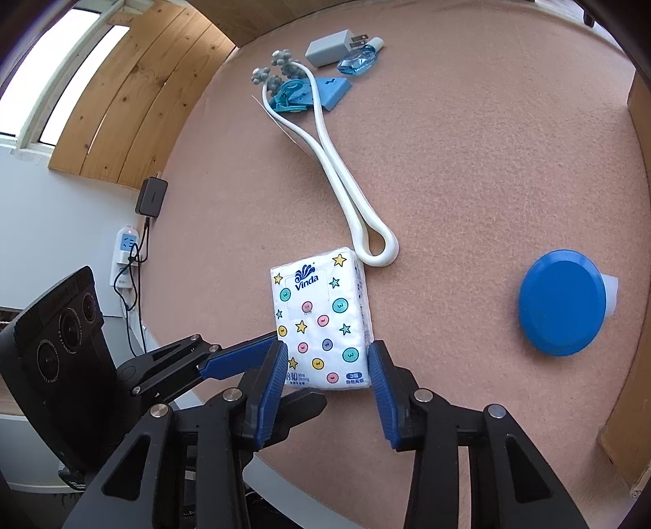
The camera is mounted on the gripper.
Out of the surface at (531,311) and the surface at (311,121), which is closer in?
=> The nearer one is the surface at (531,311).
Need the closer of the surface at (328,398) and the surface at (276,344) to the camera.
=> That's the surface at (276,344).
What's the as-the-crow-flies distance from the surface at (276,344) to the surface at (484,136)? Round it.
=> About 17 centimeters, straight-line.
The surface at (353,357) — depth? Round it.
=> The depth is 12 centimeters.
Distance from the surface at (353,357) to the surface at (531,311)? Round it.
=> Around 9 centimeters, point to point.
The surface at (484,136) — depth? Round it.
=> 11 centimeters, roughly.
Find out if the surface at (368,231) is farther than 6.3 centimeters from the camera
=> Yep.
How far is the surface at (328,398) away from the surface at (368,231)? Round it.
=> I get 11 centimeters.
